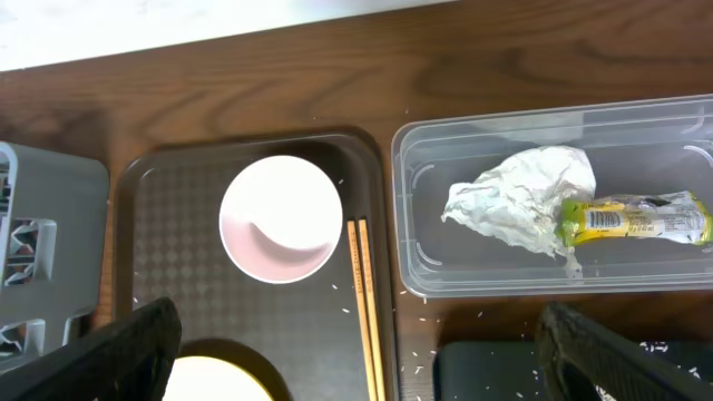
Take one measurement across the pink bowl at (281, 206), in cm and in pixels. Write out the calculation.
Physical size ≈ 12.3 cm
Edges: (281, 156), (281, 283)
Size in the image = 283 - 156 = 127 px
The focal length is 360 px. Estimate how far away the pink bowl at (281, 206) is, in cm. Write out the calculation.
Distance = focal length × physical size / size in the image = 360 × 12.3 / 127 = 34.9 cm
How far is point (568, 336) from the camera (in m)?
0.08
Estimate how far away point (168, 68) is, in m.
0.43
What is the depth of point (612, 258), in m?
0.33
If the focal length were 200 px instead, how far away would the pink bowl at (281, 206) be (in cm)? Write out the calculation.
Distance = focal length × physical size / size in the image = 200 × 12.3 / 127 = 19.4 cm
